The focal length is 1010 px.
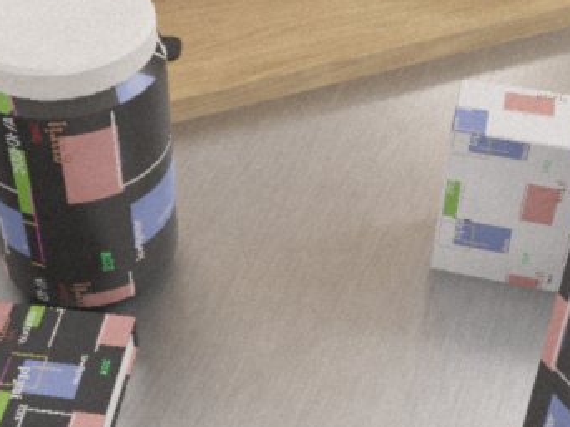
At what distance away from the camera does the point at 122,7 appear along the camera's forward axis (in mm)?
409

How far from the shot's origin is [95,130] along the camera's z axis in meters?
0.394

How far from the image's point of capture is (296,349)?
17.78 inches

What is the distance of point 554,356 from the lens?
13.55 inches

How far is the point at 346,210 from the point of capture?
1.701ft

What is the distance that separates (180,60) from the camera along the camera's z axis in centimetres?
58.8

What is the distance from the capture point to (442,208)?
462 millimetres

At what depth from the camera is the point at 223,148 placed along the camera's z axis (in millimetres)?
553
